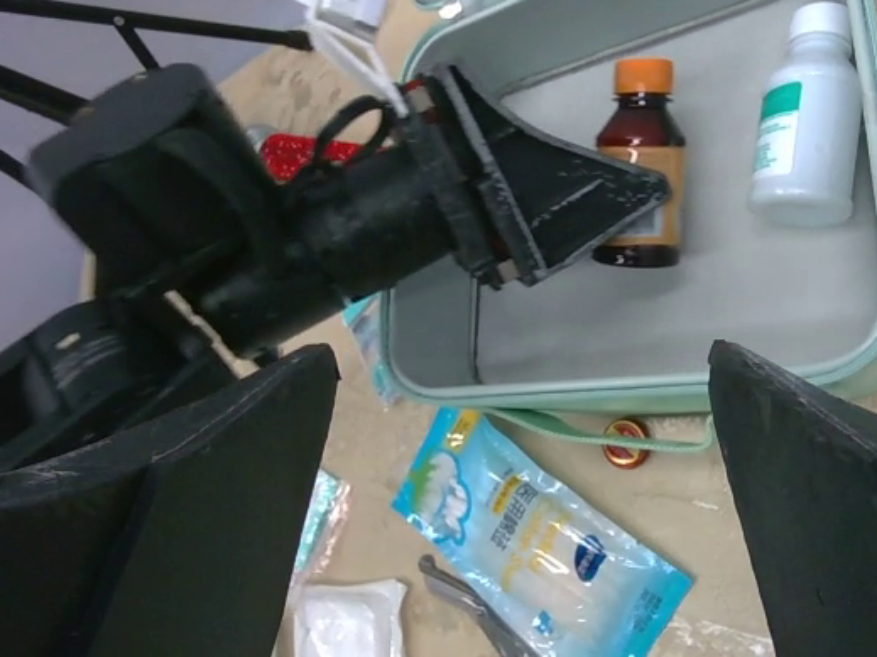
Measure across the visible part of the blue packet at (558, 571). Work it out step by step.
True span ≈ 17.4 cm
Edge pixels: (414, 460), (652, 644)
Span in the image = √((652 − 414)² + (644 − 460)²) = 301 px
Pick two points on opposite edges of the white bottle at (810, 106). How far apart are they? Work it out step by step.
True span ≈ 10.4 cm
Edge pixels: (799, 225), (820, 3)
Span in the image = √((820 − 799)² + (225 − 3)²) = 223 px
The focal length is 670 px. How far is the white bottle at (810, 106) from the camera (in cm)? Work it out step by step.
Depth = focal length × true span / span in the image = 670 × 10.4 / 223 = 31.2 cm
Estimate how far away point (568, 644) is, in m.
0.345
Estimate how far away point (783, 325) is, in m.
0.318
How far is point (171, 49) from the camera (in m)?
0.667
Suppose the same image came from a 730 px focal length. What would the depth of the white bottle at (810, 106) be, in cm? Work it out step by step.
Depth = focal length × true span / span in the image = 730 × 10.4 / 223 = 34.0 cm
